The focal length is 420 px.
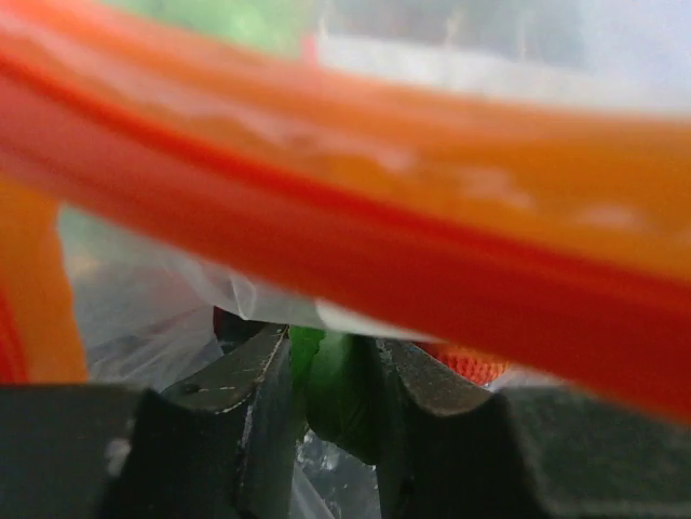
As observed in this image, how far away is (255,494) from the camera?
69 mm

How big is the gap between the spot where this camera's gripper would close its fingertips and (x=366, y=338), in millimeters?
33

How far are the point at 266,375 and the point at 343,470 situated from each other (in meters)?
0.13

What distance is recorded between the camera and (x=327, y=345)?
0.409ft

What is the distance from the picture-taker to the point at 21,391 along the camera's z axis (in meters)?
0.03

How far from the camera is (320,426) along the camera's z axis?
120 mm

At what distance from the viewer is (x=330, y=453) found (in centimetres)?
18.4

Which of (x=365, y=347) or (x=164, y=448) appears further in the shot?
(x=365, y=347)

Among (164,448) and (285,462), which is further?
(285,462)

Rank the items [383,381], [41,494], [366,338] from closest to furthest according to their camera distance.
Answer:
[41,494], [383,381], [366,338]

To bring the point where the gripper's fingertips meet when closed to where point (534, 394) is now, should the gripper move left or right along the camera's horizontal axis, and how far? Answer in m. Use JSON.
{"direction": "right", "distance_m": 0.017}

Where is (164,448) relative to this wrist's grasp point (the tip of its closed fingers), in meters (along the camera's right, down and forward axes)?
(-0.014, -0.002, -0.111)

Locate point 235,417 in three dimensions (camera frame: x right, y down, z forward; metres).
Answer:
(-0.012, 0.018, 0.049)

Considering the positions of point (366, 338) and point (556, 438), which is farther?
point (366, 338)

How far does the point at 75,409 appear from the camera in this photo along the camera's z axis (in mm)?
33

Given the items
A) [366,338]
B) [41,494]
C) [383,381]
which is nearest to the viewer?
[41,494]

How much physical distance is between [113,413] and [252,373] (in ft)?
0.17

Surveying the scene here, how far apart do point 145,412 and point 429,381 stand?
5.8 centimetres

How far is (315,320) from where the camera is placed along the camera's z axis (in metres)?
0.12

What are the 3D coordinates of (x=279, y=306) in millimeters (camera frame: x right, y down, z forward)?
(-18, 13, 128)

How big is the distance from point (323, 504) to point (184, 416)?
165 mm

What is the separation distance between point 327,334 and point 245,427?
75mm

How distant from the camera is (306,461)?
0.18 metres

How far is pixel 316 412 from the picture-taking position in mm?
121

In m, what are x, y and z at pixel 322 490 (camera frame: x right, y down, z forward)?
(-0.007, 0.099, 0.182)
